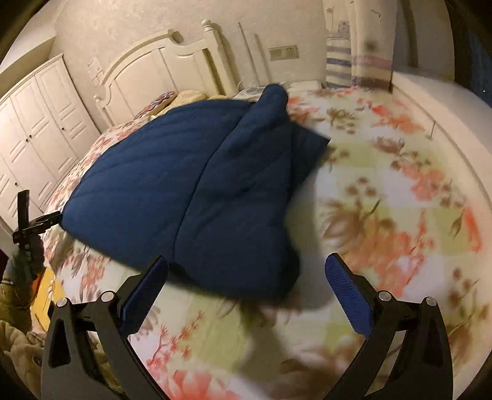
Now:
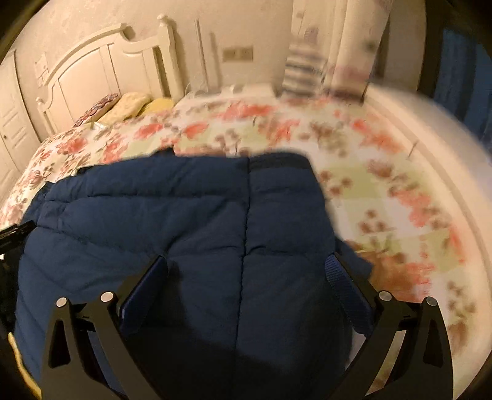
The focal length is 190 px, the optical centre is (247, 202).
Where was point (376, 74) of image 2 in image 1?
[409, 65]
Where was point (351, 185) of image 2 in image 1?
[349, 156]
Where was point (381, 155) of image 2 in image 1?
[393, 134]
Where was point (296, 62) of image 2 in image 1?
[334, 56]
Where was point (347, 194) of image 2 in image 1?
[341, 163]
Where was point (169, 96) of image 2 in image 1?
[224, 94]
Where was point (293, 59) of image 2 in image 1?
[331, 54]
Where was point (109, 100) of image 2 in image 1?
[166, 97]
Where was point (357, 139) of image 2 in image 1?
[371, 121]
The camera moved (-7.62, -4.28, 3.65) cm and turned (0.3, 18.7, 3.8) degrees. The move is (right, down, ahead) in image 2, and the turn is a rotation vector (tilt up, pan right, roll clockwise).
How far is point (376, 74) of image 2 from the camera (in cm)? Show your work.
In image 1: (409, 65)
Lens distortion: too large to triangulate
Estimated depth ≈ 46.2 cm
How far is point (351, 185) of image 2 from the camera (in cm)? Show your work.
In image 1: (349, 156)
Lens distortion: too large to triangulate
Estimated depth ≈ 20.7 cm
